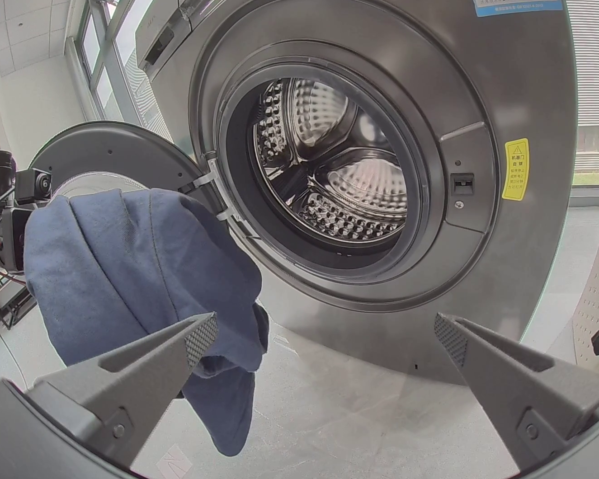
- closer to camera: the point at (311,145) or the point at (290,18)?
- The point at (290,18)
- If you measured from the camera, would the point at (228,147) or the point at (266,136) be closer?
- The point at (228,147)
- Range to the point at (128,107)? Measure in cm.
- About 192.7 cm
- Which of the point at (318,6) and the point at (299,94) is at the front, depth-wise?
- The point at (318,6)
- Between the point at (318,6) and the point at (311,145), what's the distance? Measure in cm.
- About 45.4 cm
